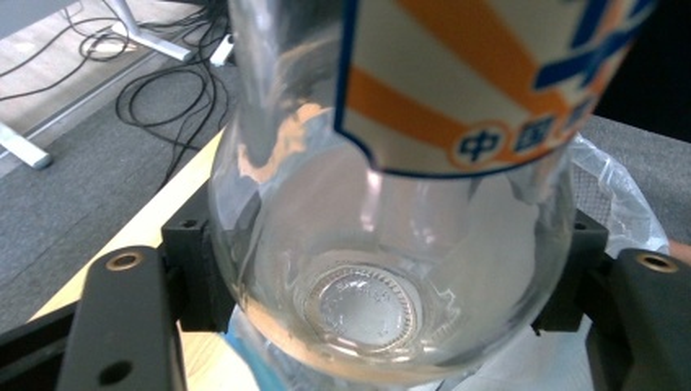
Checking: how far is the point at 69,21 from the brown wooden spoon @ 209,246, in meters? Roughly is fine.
I don't see the brown wooden spoon anywhere in the frame.
Point to the bag, then give the depth in meters.
620,196, 0.2 meters
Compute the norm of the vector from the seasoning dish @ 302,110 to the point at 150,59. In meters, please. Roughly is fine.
The camera can't see the seasoning dish from here.
the depth at the point at 77,54, in meters? Roughly is fine.
1.8 meters
How far from the camera would you say the point at 13,168 is, in meters? Roughly is fine.
1.4 meters
